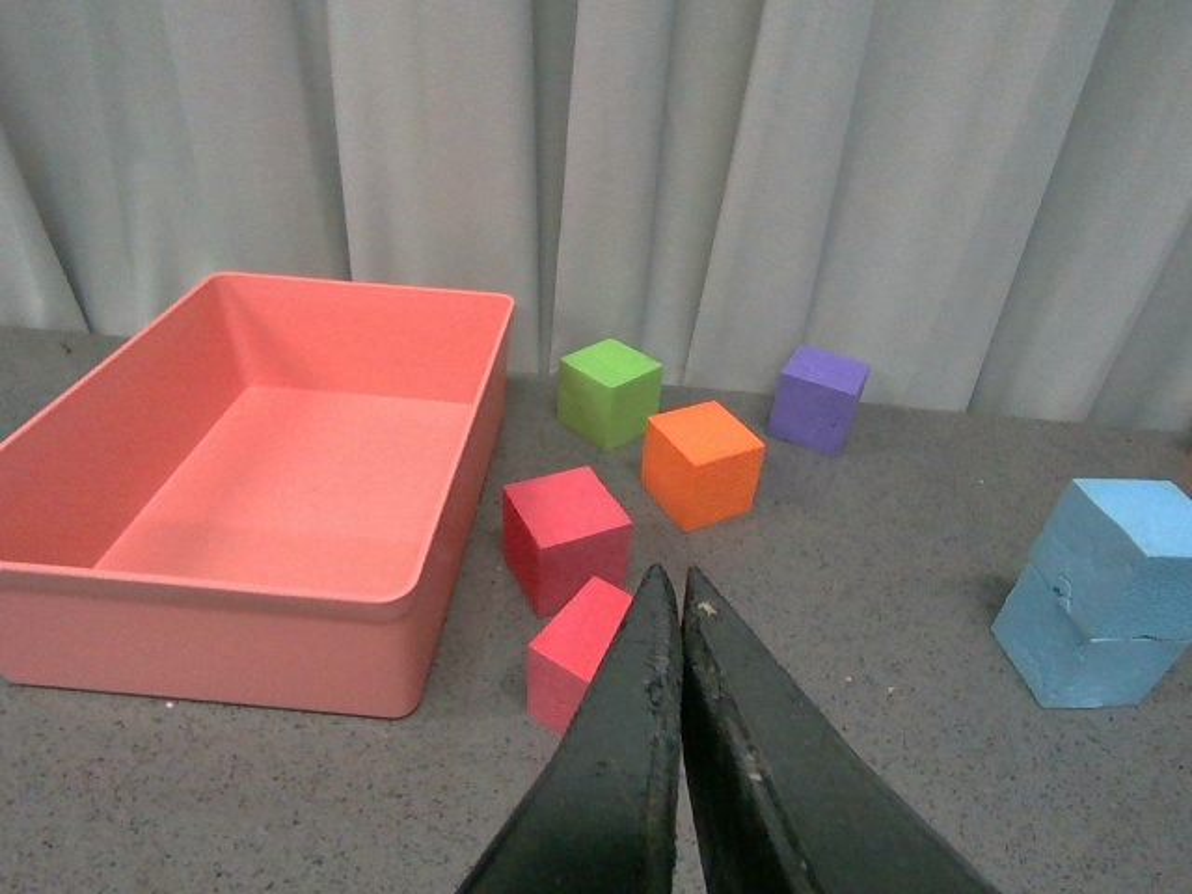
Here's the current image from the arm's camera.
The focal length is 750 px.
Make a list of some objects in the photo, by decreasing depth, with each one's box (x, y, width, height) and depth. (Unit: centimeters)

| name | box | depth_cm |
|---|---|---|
| purple cube | [767, 345, 103, 111] | 59.3 |
| white curtain | [0, 0, 1192, 428] | 58.0 |
| green cube | [557, 339, 106, 112] | 57.0 |
| pink plastic bin | [0, 274, 514, 443] | 53.0 |
| orange cube | [641, 400, 124, 131] | 49.3 |
| red cube | [503, 466, 130, 150] | 42.9 |
| light blue cube | [993, 564, 193, 144] | 40.5 |
| light blue cube | [1030, 479, 162, 162] | 36.6 |
| red cube | [527, 577, 104, 159] | 35.5 |

